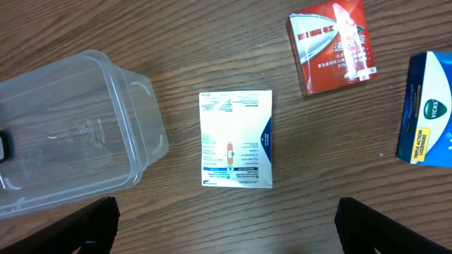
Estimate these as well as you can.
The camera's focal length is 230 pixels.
Operator: To move the blue box located at x=424, y=149 closer to the middle of the picture, which way would it have to go, right or left?
Robot: left
Operator: What sign is the container located at x=82, y=127's horizontal offset from centre if rightward counts as positive, negative or positive?
Robot: negative
